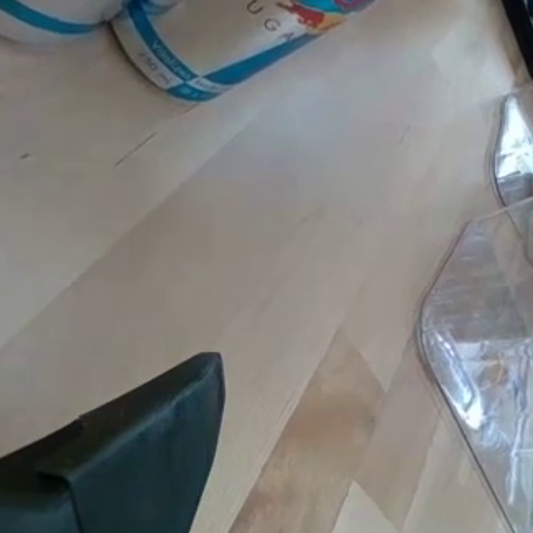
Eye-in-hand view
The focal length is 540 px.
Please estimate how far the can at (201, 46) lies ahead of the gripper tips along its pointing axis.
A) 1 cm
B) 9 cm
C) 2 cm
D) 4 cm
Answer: B) 9 cm
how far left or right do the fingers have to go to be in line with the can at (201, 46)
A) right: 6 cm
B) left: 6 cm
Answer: B) left: 6 cm
